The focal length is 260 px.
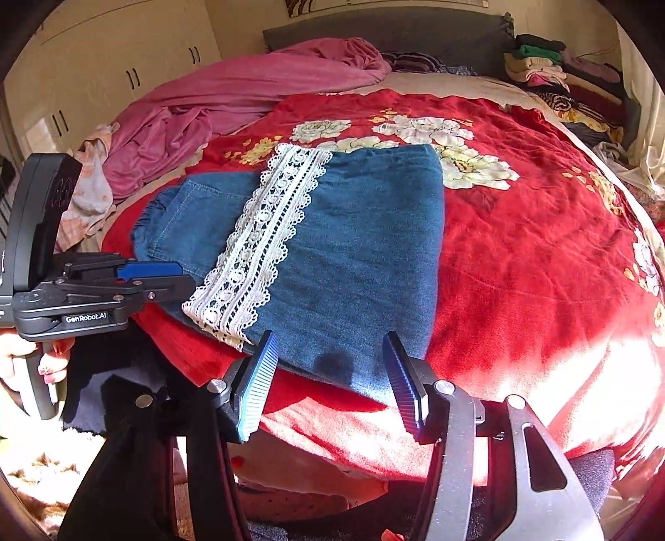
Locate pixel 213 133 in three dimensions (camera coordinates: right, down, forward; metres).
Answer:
(-0.356, -0.429, 0.636)

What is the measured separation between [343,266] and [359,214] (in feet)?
0.179

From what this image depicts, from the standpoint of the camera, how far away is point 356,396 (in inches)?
5.60

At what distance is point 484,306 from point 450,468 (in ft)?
0.434

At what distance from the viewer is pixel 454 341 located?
0.461 feet

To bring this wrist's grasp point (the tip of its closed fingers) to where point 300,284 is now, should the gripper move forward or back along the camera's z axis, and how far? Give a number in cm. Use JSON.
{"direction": "forward", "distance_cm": 4.7}

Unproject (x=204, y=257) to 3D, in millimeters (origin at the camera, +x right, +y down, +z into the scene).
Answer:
(-121, -16, 226)

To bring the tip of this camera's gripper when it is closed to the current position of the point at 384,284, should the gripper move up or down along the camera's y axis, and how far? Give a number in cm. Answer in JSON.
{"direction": "up", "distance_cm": 3.0}

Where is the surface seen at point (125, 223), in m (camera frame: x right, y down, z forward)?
(-0.357, -0.089, 0.334)

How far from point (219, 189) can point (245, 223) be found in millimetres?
90

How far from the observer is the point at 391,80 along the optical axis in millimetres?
957

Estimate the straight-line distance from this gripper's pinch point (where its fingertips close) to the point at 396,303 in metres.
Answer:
0.050

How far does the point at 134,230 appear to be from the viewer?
24.6 cm

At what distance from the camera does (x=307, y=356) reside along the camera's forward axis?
0.145m

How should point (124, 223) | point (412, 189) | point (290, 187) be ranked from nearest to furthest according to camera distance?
point (412, 189), point (290, 187), point (124, 223)

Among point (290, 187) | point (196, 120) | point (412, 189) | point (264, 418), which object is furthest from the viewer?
point (196, 120)

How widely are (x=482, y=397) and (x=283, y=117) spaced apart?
703 mm

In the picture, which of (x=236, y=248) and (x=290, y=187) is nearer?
(x=236, y=248)

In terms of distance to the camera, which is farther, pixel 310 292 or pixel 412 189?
pixel 412 189

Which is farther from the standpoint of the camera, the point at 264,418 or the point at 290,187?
the point at 290,187

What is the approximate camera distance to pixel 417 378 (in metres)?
0.079

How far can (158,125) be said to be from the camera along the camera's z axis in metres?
0.537

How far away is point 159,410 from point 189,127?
77.4 centimetres

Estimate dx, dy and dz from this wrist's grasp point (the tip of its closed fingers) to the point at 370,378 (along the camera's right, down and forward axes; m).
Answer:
(0.021, 0.021, 0.001)

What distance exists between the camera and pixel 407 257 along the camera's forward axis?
165 millimetres

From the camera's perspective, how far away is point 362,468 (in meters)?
0.135

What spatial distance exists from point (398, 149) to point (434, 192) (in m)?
0.065
